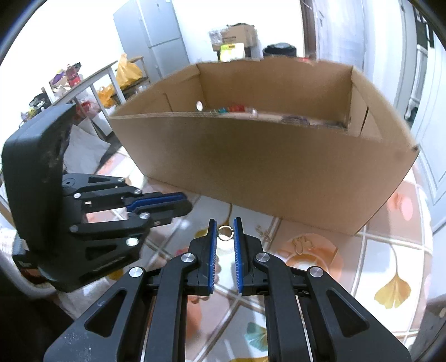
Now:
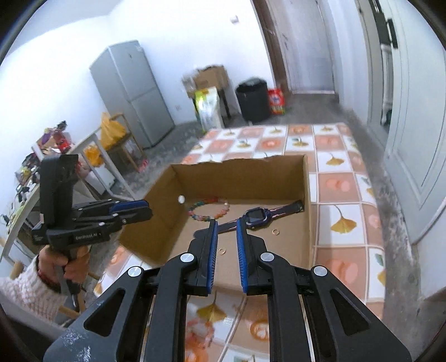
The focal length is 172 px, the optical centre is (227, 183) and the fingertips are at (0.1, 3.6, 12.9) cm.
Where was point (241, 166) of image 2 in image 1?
[282, 66]
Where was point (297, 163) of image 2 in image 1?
[344, 73]
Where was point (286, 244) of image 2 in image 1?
[329, 167]
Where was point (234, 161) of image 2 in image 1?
[275, 59]
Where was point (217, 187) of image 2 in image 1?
[246, 92]
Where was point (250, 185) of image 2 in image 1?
[287, 92]
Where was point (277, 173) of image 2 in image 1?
[321, 83]
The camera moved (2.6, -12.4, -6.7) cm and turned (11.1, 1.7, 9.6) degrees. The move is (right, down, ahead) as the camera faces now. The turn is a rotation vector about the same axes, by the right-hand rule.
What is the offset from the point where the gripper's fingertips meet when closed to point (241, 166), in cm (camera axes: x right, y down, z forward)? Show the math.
Same point in image 1: (282, 66)
Lens distortion: too large to triangulate
Depth: about 32.8 cm
Right of the camera = (x - centre x) * depth / focal length = (241 - 227) * 32.8 / 172 = 2.7 cm
Down from the camera = (y - centre y) * depth / focal length = (166 - 183) * 32.8 / 172 = -3.2 cm
Offset = (right, down, depth) - fingertips = (2.7, -3.2, 32.8) - (0.1, 3.6, 12.9) = (2.6, -6.8, 19.9) cm
Between the fingers? no
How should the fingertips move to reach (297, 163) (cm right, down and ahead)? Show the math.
Same point in image 1: (344, 73)
Lens distortion: too large to triangulate
Depth: about 28.1 cm
Right of the camera: about 12.1 cm
Down from the camera: about -3.5 cm
Offset = (right, down, depth) - fingertips = (12.1, -3.5, 28.1) - (0.1, 3.6, 12.9) = (12.0, -7.1, 15.2) cm
Between the fingers? no
